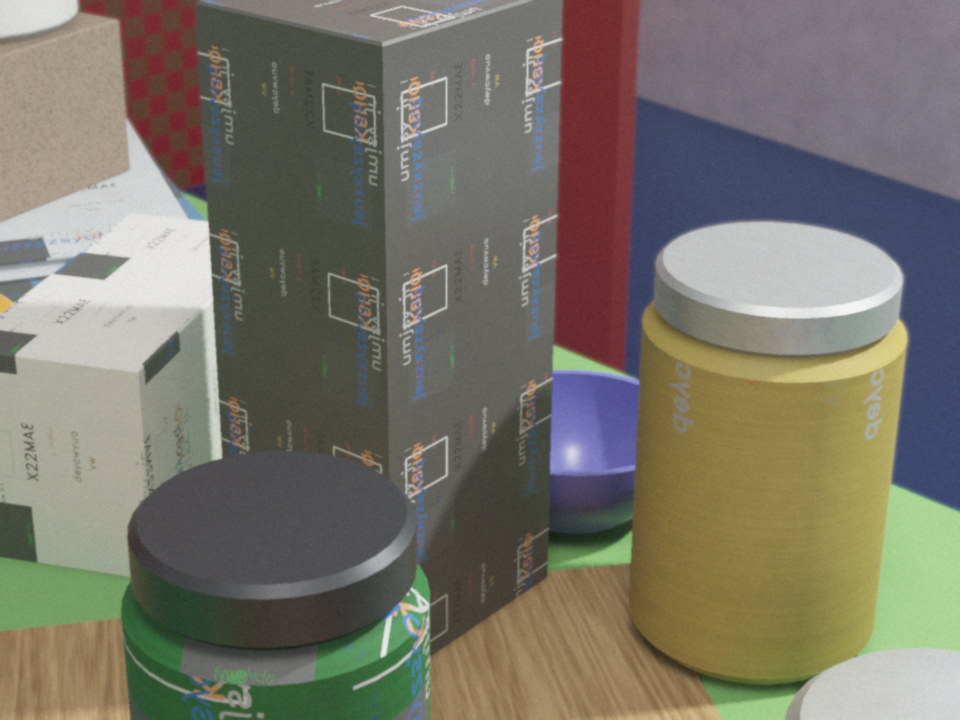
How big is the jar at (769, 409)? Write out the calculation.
Physical size ≈ 13.8 cm
Endpoints: (752, 683), (781, 223)
Apparent size = sqrt((781 - 752)^2 + (683 - 223)^2) = 461 px
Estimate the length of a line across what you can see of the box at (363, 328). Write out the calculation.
Physical size ≈ 10.3 cm
Endpoints: (214, 328), (553, 328)
Apparent size = 553 - 214 = 339 px
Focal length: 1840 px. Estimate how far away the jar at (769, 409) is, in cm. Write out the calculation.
Depth = focal length * physical size / apparent size = 1840 * 13.8 / 461 = 55.1 cm
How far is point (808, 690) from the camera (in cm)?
49.2
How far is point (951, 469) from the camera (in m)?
2.444
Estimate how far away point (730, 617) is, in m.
0.540
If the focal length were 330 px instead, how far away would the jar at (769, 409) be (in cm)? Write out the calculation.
Depth = focal length * physical size / apparent size = 330 * 13.8 / 461 = 9.9 cm
